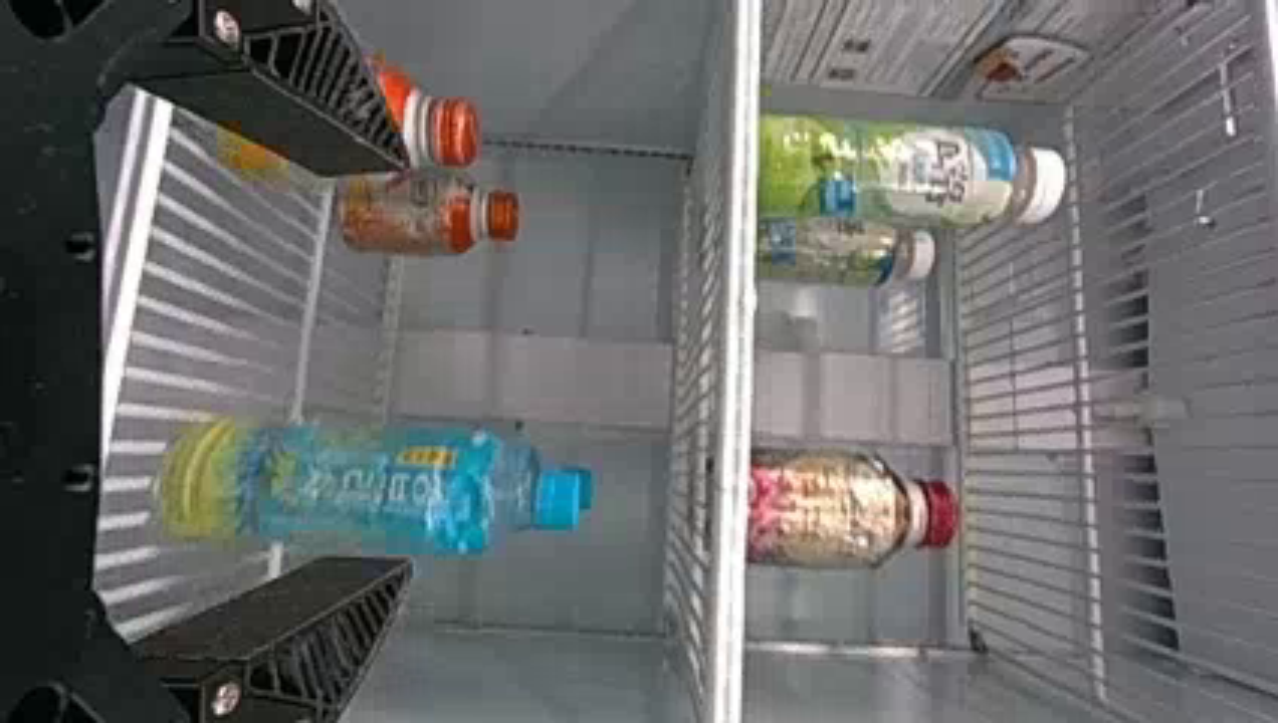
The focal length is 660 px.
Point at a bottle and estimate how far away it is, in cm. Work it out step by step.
Position in the image: (899, 173)
Endpoints: (908, 225), (915, 126)
Apparent size = √((915 - 908)² + (225 - 126)²) = 99 px
Actual size ≈ 5.2 cm
Depth = focal length × actual size / apparent size = 660 × 5.2 / 99 = 34.7 cm
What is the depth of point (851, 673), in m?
0.529
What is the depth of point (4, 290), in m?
0.075
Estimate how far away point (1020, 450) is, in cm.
60.4
